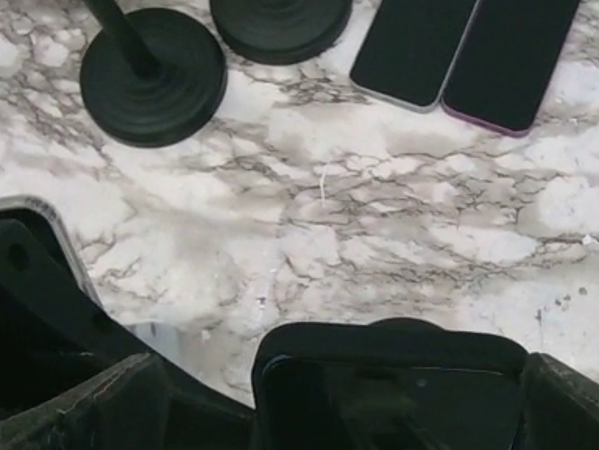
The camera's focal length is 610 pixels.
**Which of the gripper's sides, right or left, faces away from the phone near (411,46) from the wrist camera's view?**
left

**If the robot was trying to centre the phone, did its aim overshoot to the left?**
yes

